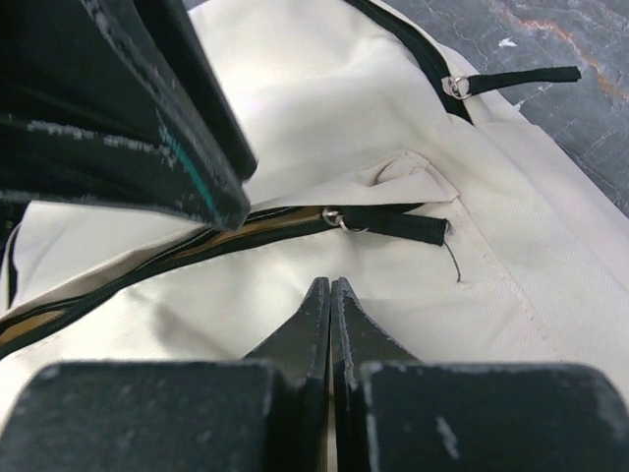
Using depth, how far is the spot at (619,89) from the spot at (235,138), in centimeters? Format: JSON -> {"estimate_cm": 22.3}
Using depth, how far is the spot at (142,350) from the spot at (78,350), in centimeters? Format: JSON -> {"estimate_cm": 2.7}
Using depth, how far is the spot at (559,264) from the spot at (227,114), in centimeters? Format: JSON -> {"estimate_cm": 13.5}
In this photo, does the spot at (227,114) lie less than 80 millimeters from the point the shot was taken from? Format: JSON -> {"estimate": false}
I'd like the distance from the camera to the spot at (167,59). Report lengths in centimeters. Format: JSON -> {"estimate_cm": 13.1}
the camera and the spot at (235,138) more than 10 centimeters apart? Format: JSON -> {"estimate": true}
